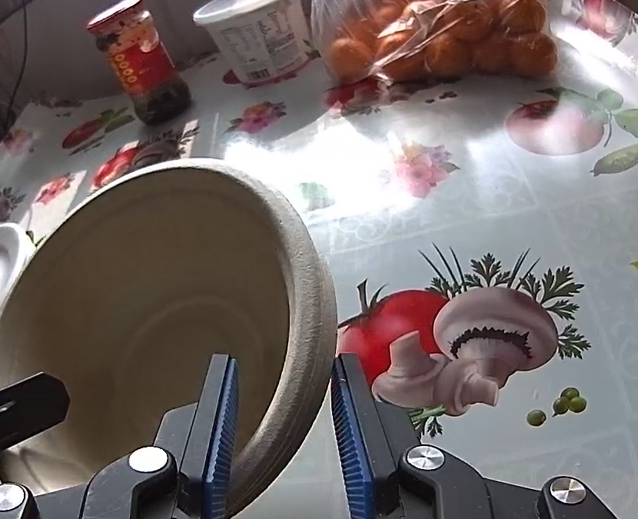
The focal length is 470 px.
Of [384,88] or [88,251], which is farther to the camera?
[384,88]

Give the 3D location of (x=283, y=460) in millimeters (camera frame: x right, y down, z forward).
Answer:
(-8, 48, 107)

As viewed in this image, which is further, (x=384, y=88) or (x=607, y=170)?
(x=384, y=88)

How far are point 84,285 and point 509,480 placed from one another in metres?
0.185

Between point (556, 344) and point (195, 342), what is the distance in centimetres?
15.3

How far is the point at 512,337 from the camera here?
198mm

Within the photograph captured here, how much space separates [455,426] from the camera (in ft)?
0.591

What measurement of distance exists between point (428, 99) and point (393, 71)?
0.043 m

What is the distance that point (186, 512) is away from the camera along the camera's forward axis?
0.070m

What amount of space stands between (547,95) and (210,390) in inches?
12.70

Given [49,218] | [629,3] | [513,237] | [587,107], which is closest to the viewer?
[513,237]

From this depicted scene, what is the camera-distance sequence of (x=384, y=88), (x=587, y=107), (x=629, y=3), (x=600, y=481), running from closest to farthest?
(x=600, y=481), (x=587, y=107), (x=384, y=88), (x=629, y=3)

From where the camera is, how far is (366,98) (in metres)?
0.381

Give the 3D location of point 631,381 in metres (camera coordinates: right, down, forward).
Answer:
(0.133, 0.052, 0.163)

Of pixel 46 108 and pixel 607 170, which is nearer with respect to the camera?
pixel 607 170

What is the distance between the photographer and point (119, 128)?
0.525m

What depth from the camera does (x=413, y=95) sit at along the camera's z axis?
0.360 meters

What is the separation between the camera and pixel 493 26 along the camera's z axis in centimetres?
31.9

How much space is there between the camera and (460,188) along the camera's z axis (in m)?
0.272

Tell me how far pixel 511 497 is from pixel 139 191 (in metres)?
0.155

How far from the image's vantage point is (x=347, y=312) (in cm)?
23.7

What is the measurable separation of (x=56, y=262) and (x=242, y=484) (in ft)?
0.402

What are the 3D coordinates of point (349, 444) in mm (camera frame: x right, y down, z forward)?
(7, 38, 92)
